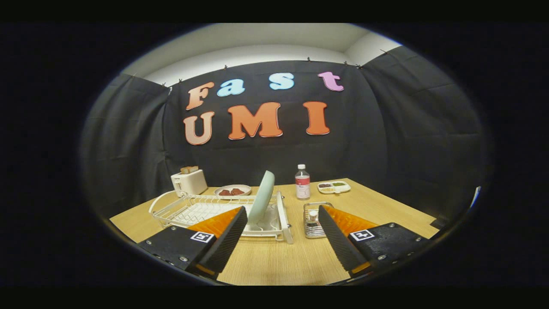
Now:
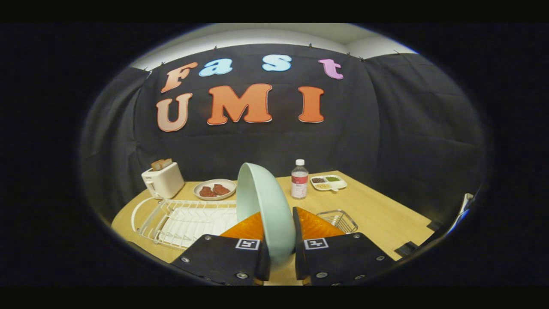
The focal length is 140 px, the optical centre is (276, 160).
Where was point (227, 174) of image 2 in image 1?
[246, 181]
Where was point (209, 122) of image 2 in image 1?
[230, 137]
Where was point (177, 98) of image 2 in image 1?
[202, 115]
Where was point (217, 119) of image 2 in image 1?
[237, 134]
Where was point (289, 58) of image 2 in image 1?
[291, 75]
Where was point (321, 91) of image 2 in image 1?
[324, 104]
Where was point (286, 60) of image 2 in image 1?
[289, 77]
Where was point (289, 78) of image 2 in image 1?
[294, 95]
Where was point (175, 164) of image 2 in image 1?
[200, 170]
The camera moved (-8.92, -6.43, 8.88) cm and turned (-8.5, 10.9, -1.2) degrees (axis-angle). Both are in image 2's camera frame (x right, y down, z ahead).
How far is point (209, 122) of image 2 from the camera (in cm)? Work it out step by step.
Same point in image 1: (230, 137)
Lens distortion: too large to triangulate
Estimated depth ≈ 66.0 cm
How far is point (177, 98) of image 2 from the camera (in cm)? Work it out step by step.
Same point in image 1: (202, 115)
Lens distortion: too large to triangulate
Estimated depth ≈ 58.8 cm
